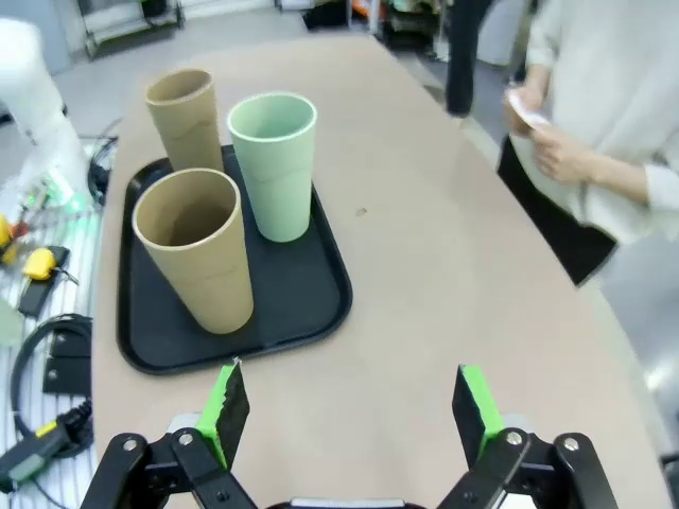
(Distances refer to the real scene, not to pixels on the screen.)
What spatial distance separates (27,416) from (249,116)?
566 millimetres

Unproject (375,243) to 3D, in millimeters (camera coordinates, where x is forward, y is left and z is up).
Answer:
(468, -42, 30)

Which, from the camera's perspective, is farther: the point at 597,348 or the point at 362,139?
the point at 362,139

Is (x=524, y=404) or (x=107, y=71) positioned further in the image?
(x=107, y=71)

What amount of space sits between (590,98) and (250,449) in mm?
686

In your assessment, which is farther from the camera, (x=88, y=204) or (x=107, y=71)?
(x=107, y=71)

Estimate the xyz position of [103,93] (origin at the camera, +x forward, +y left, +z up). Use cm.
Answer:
(238.6, 186.6, 136.7)

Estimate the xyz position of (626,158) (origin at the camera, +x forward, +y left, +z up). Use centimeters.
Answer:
(48.5, -46.6, 17.8)

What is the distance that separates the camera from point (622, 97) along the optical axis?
44.1cm

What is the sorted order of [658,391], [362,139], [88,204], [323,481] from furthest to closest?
[658,391]
[88,204]
[362,139]
[323,481]

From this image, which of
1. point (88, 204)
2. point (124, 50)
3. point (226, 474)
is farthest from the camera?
point (124, 50)

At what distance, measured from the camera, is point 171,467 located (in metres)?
0.09

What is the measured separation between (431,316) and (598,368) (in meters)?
0.23

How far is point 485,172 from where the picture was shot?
562mm

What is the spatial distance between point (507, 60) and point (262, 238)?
10.231ft

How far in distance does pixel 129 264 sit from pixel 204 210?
6.83 inches

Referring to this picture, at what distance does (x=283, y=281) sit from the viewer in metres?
0.43

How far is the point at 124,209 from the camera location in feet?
1.53

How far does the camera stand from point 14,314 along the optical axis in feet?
1.60

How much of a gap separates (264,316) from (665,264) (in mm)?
2345

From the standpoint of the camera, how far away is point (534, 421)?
1.139 feet

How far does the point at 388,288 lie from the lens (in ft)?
1.42

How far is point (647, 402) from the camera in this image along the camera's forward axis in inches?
48.02
